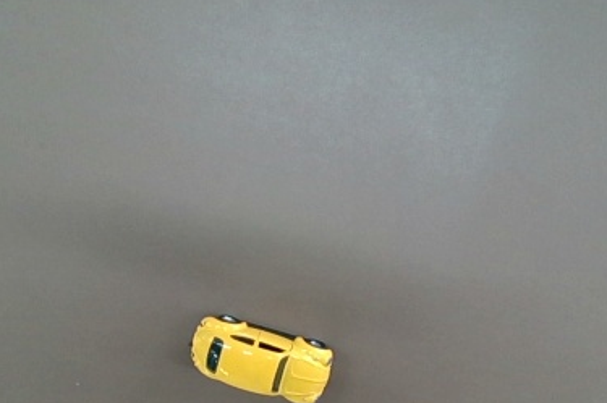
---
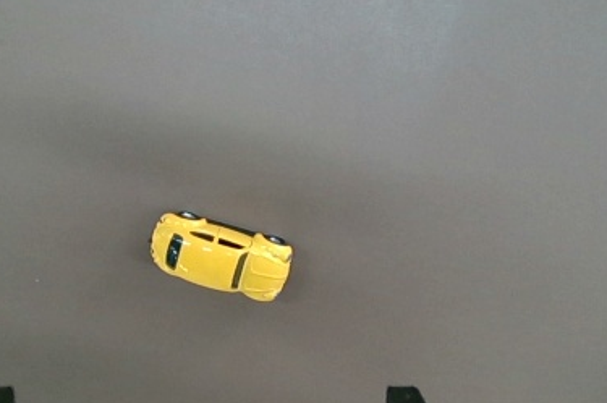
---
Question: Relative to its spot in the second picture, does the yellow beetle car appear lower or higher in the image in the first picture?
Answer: lower

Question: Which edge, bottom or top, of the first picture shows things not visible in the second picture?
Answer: top

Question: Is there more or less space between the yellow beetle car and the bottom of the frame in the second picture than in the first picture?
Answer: more

